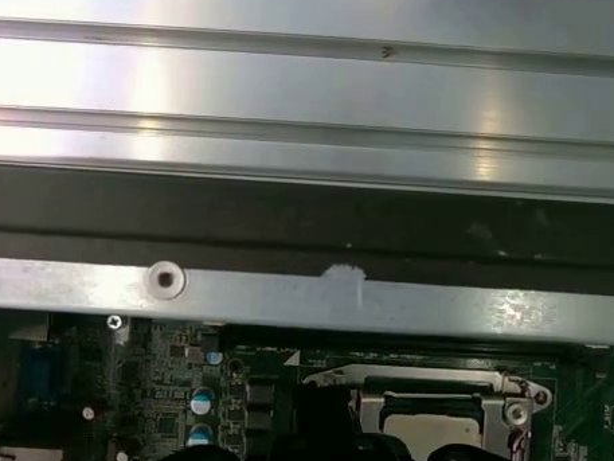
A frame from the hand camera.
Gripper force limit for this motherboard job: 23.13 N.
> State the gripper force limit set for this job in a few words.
23.13 N
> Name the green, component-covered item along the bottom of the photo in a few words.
A circuit board
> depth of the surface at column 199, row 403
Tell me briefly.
About 209 millimetres.
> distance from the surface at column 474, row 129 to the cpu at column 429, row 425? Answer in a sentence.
I get 131 millimetres.
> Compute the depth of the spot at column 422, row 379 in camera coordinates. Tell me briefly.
Looks like 221 millimetres.
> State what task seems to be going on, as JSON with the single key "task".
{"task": "working on a computer motherboard near the CPU socket"}
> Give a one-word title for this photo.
Electronics
